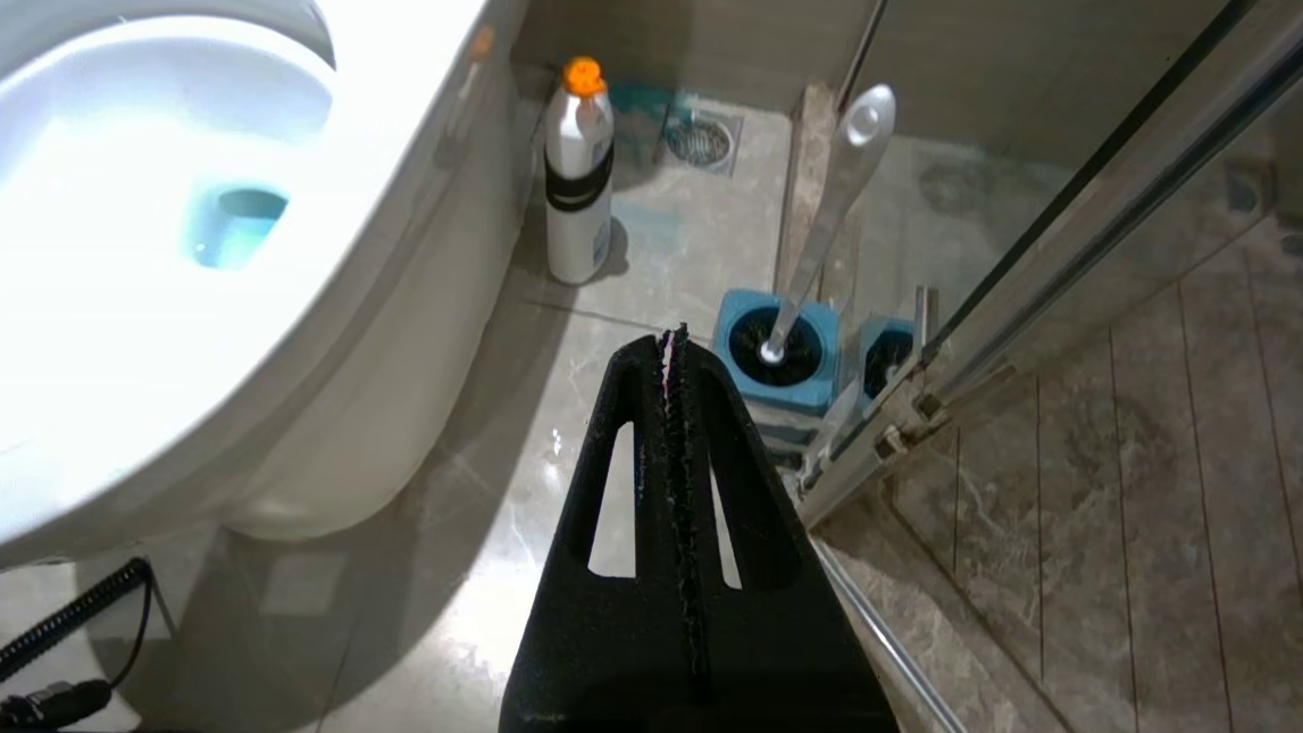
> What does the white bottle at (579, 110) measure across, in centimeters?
About 6.1cm across.
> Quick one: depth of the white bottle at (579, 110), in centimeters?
It's roughly 62.1cm from the lens.
